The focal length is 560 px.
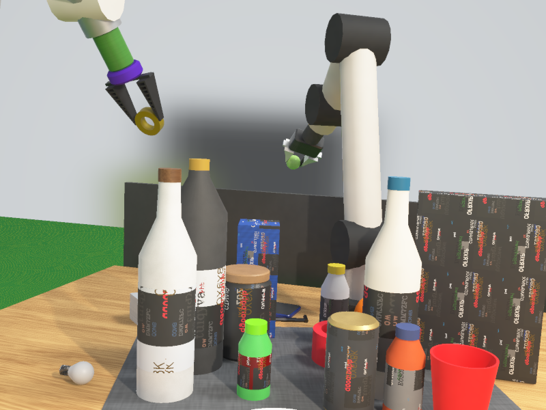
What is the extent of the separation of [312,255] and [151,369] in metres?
0.734

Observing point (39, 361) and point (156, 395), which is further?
point (39, 361)

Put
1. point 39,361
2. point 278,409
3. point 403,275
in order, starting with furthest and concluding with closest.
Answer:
point 39,361 > point 403,275 > point 278,409

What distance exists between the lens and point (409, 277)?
2.453 ft

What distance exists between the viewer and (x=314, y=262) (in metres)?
1.410

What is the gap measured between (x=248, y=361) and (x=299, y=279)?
68.9 cm

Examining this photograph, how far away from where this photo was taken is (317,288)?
4.383ft

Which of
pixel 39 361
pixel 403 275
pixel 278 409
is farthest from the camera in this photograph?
pixel 39 361

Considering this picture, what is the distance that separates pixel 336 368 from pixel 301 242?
719 millimetres

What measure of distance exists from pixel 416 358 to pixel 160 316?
0.325 meters

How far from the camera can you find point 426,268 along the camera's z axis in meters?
0.861

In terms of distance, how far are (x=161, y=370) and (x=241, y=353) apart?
0.348 feet

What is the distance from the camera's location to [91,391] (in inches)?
29.84

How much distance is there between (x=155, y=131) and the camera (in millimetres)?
1195

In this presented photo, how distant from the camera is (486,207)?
83.1cm

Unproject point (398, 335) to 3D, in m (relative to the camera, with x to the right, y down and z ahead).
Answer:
(0.158, 0.163, 0.707)

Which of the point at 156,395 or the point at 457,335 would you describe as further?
the point at 457,335

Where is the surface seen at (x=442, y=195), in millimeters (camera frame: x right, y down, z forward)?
(254, -14, 845)

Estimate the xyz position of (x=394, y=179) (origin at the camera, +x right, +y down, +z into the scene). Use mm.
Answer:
(163, -34, 755)

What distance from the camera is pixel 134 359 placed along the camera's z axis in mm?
866

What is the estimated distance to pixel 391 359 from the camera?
70.6cm

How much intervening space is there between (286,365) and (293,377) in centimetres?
4.2
